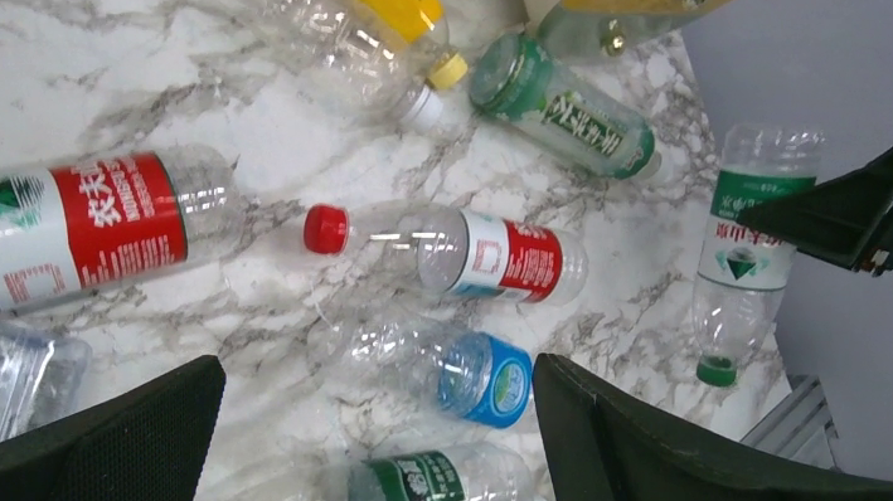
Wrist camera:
Input: Excluding the object nearer the right edge of the view, which one remains, the large red-label bottle seen at (72, 229) or the red-cap bottle seen at (456, 252)?
Output: the large red-label bottle
Input: If a robot sorting these two by position mixed up its rule and ordered them right-to-left instead of left-to-right, which comes first, the blue-label bottle seen at (475, 373) or the large red-label bottle seen at (72, 229)?
Output: the blue-label bottle
Input: With only the camera's flash lighting them and equally reflective surfaces, which should I tell someone will look dimmer, the blue-label bottle seen at (475, 373) or the large red-label bottle seen at (72, 229)?
Output: the blue-label bottle
Input: Applying a synthetic depth-of-field filter focused right near the lens, which would lose more detail, the blue-label bottle seen at (475, 373) or the large red-label bottle seen at (72, 229)?
Output: the blue-label bottle
